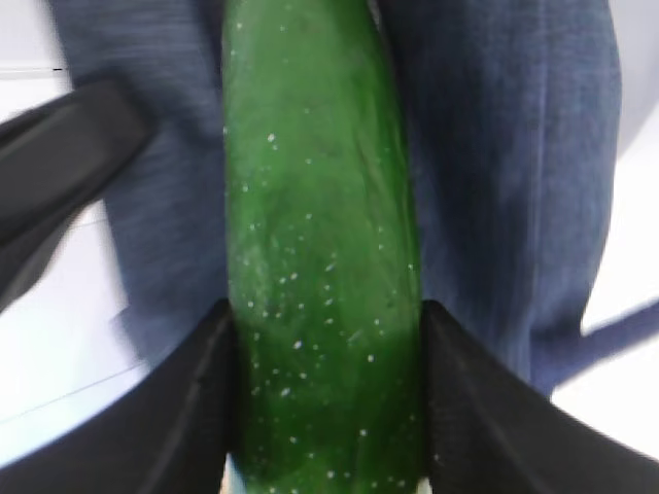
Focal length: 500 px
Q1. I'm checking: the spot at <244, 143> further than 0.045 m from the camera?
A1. Yes

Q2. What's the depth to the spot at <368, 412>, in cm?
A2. 9.9 cm

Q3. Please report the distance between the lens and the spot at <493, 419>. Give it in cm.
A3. 7.2 cm

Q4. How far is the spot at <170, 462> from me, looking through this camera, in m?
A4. 0.067 m

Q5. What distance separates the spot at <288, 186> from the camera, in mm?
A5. 103 mm

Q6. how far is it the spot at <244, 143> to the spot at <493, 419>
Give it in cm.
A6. 7.2 cm

